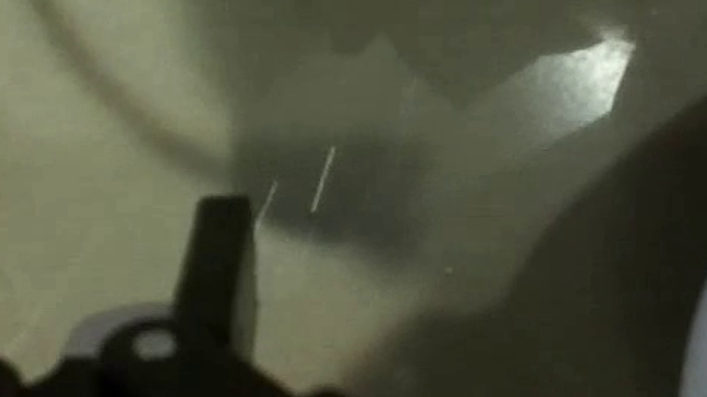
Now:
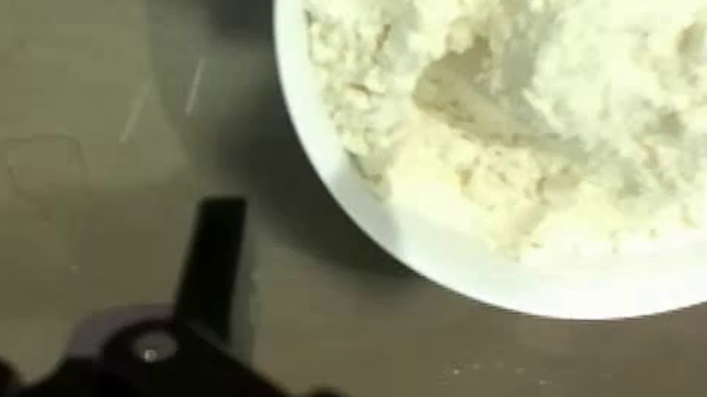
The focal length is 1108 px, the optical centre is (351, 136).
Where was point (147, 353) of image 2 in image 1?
on the gripper
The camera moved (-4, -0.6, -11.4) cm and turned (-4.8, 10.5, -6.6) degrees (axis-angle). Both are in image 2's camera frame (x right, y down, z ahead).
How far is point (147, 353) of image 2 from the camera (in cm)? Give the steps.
Match in image 1: it moves with the camera, so can't triangulate
Depth by eye ≈ 11.3 cm
